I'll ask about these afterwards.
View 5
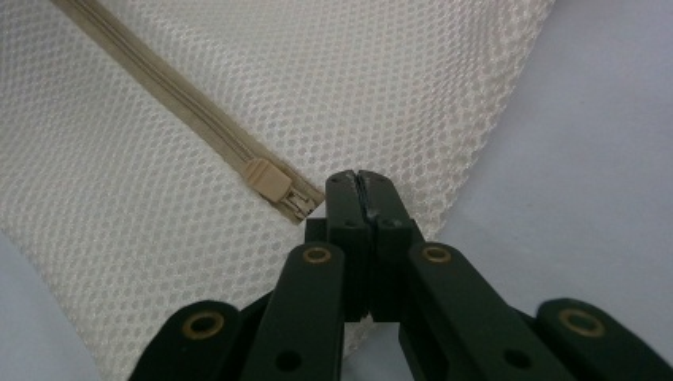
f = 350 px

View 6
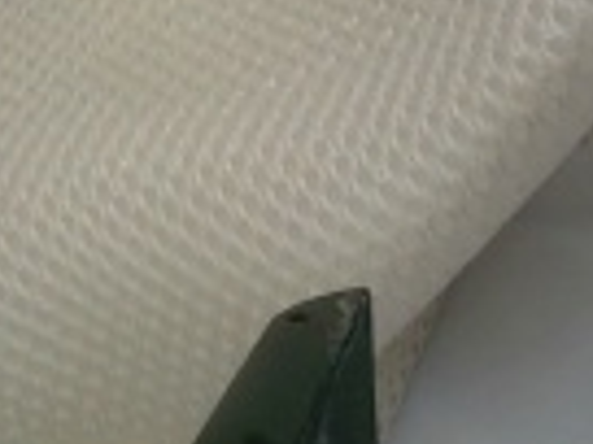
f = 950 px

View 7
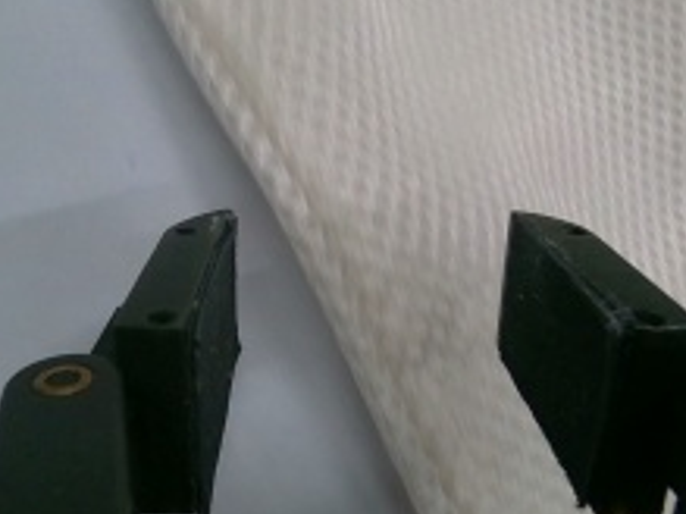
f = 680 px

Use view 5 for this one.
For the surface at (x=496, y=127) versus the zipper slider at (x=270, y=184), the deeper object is the surface at (x=496, y=127).
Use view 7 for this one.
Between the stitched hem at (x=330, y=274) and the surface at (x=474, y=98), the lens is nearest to the stitched hem at (x=330, y=274).
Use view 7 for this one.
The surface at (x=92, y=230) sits twelve centimetres from the camera.
